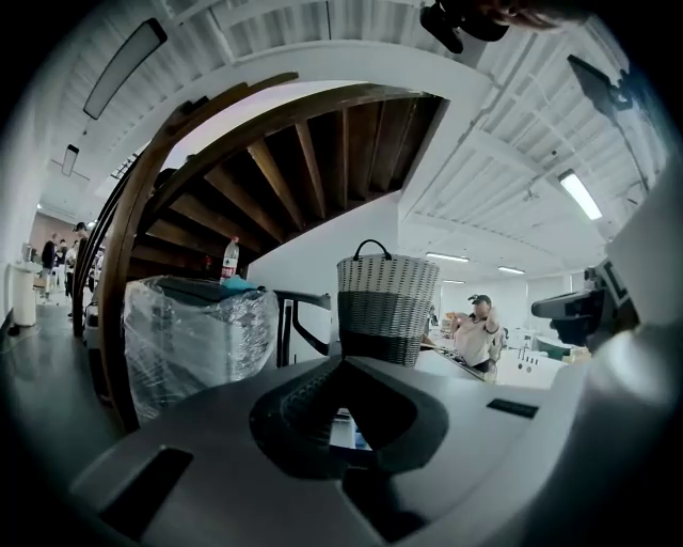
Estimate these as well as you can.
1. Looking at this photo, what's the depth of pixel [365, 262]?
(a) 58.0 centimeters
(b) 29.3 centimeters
a
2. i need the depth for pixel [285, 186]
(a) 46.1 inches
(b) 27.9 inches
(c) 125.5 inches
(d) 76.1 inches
a
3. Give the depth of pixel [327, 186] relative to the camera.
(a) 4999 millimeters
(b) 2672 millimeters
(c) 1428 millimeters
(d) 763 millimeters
c
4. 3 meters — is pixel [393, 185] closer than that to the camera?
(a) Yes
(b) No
a
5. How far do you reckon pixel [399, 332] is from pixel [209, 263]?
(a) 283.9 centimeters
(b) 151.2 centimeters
b
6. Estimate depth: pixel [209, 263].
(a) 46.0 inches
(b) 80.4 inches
a
